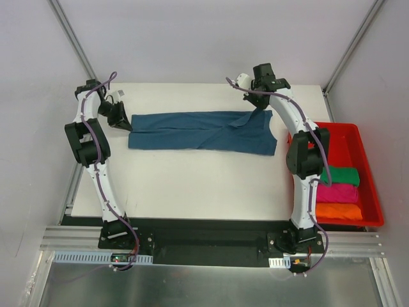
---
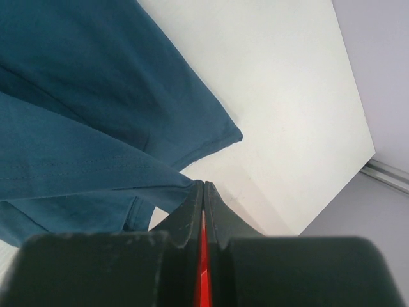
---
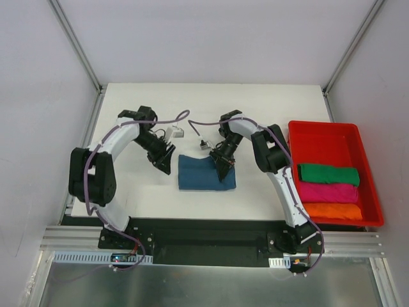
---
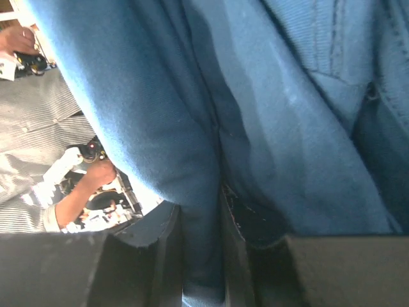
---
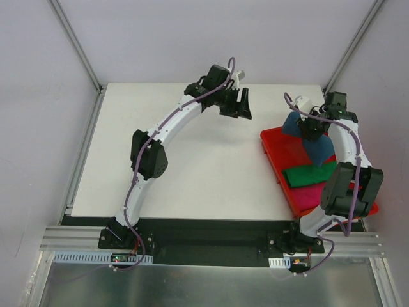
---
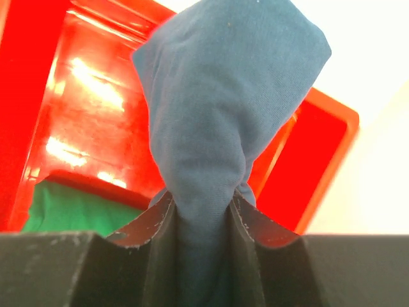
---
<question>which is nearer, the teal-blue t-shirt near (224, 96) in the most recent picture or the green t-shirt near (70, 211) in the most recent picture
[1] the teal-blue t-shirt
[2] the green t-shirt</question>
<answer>1</answer>
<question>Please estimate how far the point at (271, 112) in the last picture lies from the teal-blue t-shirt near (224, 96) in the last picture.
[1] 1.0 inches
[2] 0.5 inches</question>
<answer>1</answer>
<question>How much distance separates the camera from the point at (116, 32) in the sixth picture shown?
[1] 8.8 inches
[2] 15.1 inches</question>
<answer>1</answer>
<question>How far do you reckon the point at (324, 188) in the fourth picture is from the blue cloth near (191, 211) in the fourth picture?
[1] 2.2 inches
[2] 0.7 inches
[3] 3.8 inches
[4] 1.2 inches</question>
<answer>1</answer>
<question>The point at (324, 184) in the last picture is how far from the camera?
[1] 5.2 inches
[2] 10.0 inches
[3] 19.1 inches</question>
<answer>2</answer>
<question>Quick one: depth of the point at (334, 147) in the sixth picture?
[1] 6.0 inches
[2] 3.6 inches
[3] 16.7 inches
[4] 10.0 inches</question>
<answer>4</answer>
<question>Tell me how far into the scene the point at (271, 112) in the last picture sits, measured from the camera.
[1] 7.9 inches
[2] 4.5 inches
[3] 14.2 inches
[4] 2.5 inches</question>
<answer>2</answer>
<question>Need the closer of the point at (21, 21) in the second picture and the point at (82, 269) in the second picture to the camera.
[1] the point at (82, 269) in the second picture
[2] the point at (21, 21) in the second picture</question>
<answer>1</answer>
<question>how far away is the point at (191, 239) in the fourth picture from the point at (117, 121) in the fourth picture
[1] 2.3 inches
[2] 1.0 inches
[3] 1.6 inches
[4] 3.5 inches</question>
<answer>1</answer>
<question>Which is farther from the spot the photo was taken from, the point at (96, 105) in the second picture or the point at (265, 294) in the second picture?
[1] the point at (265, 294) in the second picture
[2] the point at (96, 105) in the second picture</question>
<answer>2</answer>
